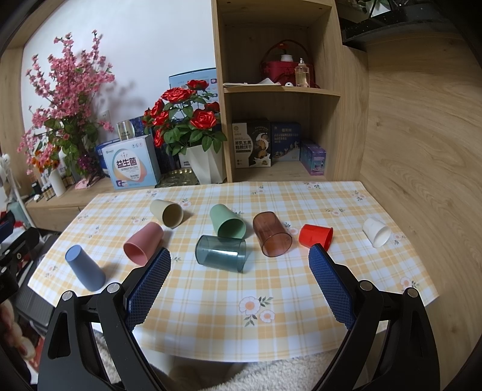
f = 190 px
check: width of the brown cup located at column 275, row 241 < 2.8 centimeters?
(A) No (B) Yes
(A) No
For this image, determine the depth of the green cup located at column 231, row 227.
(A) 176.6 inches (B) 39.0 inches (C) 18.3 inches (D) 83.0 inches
(C) 18.3 inches
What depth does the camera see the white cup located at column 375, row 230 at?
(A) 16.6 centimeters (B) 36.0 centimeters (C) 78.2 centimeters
(B) 36.0 centimeters
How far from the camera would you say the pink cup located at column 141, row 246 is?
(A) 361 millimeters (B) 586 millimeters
(A) 361 millimeters
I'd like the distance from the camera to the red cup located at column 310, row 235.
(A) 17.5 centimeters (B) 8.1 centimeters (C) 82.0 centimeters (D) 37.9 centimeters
(D) 37.9 centimeters
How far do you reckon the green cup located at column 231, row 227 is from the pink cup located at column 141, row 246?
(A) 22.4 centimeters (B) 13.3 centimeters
(A) 22.4 centimeters
